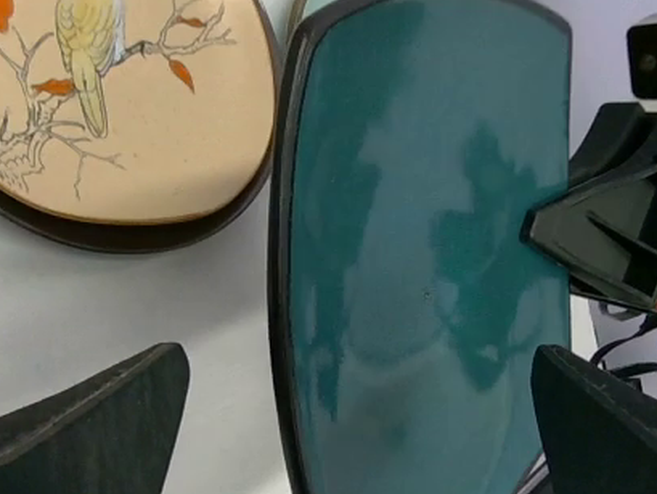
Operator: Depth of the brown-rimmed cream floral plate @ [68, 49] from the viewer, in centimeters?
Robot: Roughly 34.8 centimeters.
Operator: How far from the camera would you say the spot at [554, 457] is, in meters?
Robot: Looks like 0.123 meters.
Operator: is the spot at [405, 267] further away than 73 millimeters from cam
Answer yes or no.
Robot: Yes
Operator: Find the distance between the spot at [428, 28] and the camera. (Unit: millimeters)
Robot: 181 millimeters, roughly.
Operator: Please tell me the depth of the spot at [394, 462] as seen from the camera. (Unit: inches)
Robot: 6.6 inches from the camera.
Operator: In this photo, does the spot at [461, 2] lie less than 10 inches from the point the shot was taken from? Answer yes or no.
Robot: Yes
